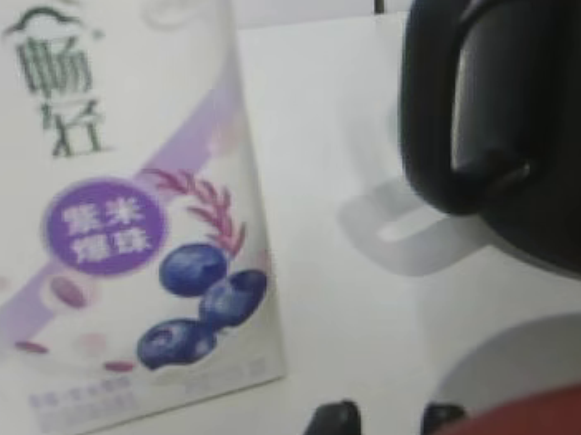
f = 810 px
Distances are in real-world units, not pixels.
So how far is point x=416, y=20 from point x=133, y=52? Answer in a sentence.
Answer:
That's roughly 56 mm.
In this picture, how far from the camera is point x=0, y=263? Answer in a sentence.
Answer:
I'd estimate 139 mm.
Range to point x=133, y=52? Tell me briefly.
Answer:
125 mm from the camera.
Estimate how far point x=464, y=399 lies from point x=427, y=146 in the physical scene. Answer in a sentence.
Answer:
They're about 52 mm apart.
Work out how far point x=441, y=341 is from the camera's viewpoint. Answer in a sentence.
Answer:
The depth is 175 mm.
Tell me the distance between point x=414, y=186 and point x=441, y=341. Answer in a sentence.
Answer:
They're about 35 mm apart.
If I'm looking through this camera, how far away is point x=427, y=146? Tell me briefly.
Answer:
Looks like 163 mm.
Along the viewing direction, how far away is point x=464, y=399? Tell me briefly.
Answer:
About 161 mm.
